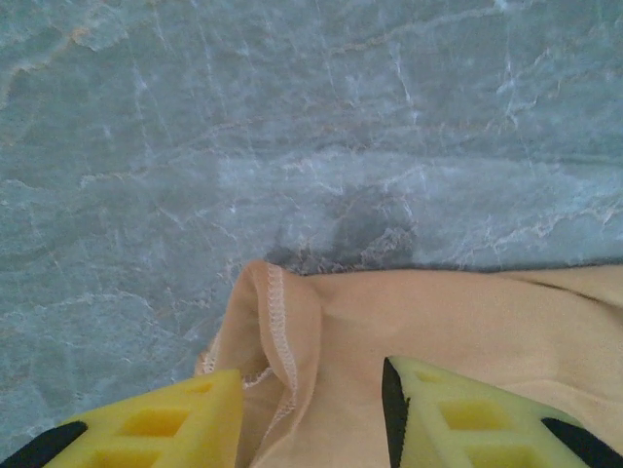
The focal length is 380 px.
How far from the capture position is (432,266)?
16.0 cm

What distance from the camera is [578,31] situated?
5.78 inches

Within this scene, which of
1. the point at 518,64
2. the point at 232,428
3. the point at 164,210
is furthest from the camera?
the point at 164,210

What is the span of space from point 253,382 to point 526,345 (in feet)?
0.365

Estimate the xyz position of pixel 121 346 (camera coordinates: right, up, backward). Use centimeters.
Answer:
(-8.9, -5.3, -18.2)

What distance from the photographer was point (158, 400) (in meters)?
0.071

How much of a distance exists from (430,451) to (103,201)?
172 millimetres

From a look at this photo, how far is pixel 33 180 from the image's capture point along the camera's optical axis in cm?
18.2

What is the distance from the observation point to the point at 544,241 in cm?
15.4

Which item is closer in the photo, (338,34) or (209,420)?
(209,420)

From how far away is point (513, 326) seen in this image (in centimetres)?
14.8

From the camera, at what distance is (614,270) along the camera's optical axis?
0.466 feet

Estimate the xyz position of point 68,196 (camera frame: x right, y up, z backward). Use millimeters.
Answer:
(-113, 18, -180)

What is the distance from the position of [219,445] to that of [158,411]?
0.044 feet

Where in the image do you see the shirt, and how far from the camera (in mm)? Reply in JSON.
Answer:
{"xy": [486, 321], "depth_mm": 149}

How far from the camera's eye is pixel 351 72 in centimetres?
15.9

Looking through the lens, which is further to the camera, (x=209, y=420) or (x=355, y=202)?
(x=355, y=202)

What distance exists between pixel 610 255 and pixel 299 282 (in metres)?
0.124
